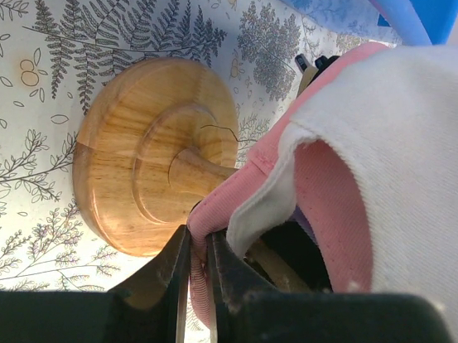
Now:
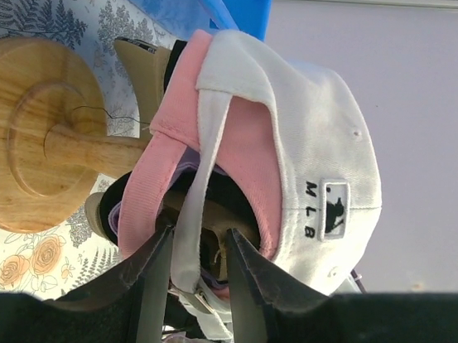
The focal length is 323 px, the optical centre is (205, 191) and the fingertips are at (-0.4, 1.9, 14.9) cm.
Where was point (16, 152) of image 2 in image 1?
[141, 183]
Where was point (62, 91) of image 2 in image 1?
[192, 114]
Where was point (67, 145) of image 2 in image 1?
[191, 175]
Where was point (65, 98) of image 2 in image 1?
[195, 121]
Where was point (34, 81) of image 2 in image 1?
[164, 107]
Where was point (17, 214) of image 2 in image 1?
[138, 240]
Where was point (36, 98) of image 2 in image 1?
[163, 125]
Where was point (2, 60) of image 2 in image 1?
[133, 89]
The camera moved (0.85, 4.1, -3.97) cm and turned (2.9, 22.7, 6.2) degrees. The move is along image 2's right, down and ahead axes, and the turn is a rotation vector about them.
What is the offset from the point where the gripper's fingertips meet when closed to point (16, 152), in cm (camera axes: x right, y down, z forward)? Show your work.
In image 1: (141, 183)
Lens distortion: small
With the camera's turn undone = (141, 183) rotated by (-2.9, -22.7, -6.2) degrees = (-12, 216)
Parallax in y = 216 - 152 = 64 px
Pixels from centre = 216 - 191 = 25 px
Depth = (focal length * move down - pixels from centre * move ahead) / parallax = (323 * 4.1 - 25 * (-3.97)) / 64 = (1324.3 - (-99.25)) / 64 = 1423.55 / 64 = 22.2 cm
Right of the camera = (x - centre x) * depth / focal length = (16 - 205) * 22.2 / 323 = -13.0 cm
Down from the camera = (y - centre y) * depth / focal length = (152 - 191) * 22.2 / 323 = -2.7 cm
Offset = (right, down, depth) - fingertips = (-13.0, -2.7, 22.2) - (-0.4, 1.9, 14.9) = (-12.6, -4.6, 7.3) cm
Is that point where the fingertips would close? no
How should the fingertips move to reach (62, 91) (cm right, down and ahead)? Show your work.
In image 1: (192, 114)
Lens distortion: small
With the camera's turn undone = (192, 114) rotated by (-2.9, -22.7, -6.2) degrees = (47, 133)
Parallax in y = 133 - 91 = 42 px
Pixels from centre = 133 - 191 = -58 px
Depth = (focal length * move down - pixels from centre * move ahead) / parallax = (323 * 4.1 - (-58) * (-3.97)) / 42 = (1324.3 - 230.26) / 42 = 1094.04 / 42 = 26.0 cm
Right of the camera = (x - centre x) * depth / focal length = (62 - 205) * 26.0 / 323 = -11.5 cm
Down from the camera = (y - centre y) * depth / focal length = (91 - 191) * 26.0 / 323 = -8.0 cm
Offset = (right, down, depth) - fingertips = (-11.5, -8.0, 26.0) - (-0.4, 1.9, 14.9) = (-11.1, -9.9, 11.1) cm
Is that point where the fingertips would close? no
